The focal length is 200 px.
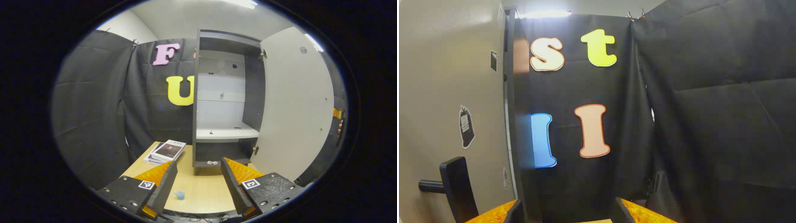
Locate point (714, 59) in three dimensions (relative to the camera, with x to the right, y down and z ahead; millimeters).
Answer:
(467, -233, 622)

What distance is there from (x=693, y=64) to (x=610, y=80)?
1.567 ft

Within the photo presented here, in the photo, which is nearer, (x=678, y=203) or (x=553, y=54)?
(x=678, y=203)

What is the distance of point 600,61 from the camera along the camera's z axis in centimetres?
106.0

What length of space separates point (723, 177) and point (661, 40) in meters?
0.768

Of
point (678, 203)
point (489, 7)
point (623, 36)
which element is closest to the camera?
point (489, 7)

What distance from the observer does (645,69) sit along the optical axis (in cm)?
101.3

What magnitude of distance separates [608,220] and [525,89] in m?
0.805

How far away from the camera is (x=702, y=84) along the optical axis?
0.683 meters

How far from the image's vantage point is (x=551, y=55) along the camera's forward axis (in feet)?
3.163

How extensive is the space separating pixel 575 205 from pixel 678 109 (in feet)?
2.479

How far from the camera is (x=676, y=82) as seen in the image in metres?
0.809

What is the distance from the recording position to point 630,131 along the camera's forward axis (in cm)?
102.1

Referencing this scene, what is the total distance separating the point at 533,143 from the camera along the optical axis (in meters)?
0.849

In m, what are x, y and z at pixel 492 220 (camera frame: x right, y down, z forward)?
(-0.067, 0.083, 0.094)

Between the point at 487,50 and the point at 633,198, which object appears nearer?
the point at 487,50

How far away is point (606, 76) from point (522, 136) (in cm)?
71.9

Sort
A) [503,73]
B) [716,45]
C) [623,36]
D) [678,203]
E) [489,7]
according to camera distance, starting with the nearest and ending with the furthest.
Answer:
[489,7] < [503,73] < [716,45] < [678,203] < [623,36]

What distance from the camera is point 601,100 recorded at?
1.026 meters

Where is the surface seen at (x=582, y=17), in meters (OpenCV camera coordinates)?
(-0.076, -0.682, 1.085)

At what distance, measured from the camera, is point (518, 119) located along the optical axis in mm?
395

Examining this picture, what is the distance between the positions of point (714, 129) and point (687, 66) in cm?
31.7

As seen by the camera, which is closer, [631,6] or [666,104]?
[666,104]
